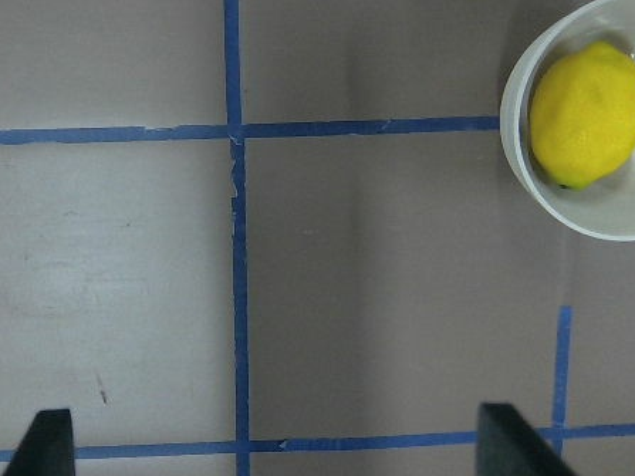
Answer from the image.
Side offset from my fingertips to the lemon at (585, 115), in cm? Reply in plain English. Laterally, the lemon at (585, 115) lies away from the gripper tips by 21.2 cm to the right.
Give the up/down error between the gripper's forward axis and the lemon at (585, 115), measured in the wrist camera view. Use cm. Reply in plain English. Seen from the wrist camera, the lemon at (585, 115) sits off the gripper axis vertically, at 7.1 cm up.
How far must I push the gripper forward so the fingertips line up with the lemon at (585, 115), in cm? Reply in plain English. In the pointing direction, the distance still to close between the jaws and the lemon at (585, 115) is 25.8 cm.
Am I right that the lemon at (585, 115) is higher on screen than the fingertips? Yes.
